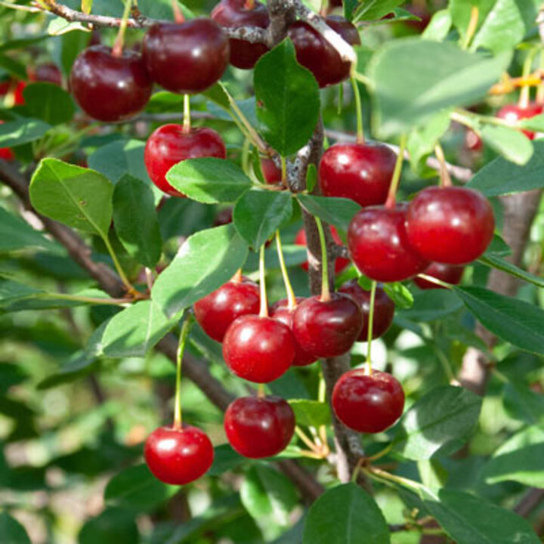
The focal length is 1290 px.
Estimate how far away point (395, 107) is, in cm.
21.1
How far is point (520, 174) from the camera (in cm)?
34.3
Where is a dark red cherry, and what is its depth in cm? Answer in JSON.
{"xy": [449, 224], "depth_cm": 26.9}
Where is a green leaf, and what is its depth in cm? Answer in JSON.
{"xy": [285, 99], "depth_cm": 31.2}
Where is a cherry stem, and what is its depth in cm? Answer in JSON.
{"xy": [178, 371], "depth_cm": 39.2}
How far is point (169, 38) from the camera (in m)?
0.28
